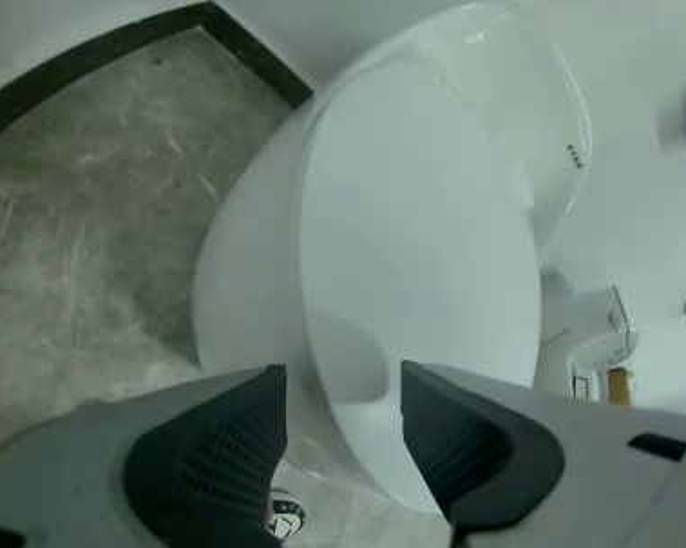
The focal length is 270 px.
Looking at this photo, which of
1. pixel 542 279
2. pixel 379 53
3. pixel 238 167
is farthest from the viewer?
pixel 542 279

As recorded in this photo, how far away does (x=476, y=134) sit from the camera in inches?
11.82

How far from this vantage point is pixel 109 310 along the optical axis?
356 millimetres

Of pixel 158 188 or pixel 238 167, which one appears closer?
pixel 158 188

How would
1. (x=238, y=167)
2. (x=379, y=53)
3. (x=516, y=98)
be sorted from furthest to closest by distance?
1. (x=238, y=167)
2. (x=516, y=98)
3. (x=379, y=53)

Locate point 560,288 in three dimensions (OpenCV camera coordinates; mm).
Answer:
(967, 93, 1048)

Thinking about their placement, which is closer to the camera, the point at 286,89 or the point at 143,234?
the point at 143,234

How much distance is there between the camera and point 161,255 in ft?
1.410

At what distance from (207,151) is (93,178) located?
9.49 inches

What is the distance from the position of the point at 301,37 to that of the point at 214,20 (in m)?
0.277

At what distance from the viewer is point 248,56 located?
0.609 metres

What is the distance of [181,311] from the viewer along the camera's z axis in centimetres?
43.5

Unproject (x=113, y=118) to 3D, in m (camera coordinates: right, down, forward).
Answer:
(-0.461, -0.293, 0.390)

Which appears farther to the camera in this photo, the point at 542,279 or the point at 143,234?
the point at 542,279

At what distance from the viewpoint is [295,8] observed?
0.481m

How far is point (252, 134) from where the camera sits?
0.612 metres

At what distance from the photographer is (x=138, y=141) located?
423 mm

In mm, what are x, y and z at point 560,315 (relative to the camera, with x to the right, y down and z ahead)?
(777, 172, 844)

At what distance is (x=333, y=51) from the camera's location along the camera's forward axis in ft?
1.840

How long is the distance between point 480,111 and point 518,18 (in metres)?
0.153

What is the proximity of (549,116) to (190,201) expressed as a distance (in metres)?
0.659

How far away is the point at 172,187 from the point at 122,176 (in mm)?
98

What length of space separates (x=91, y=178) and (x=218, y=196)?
0.246 m
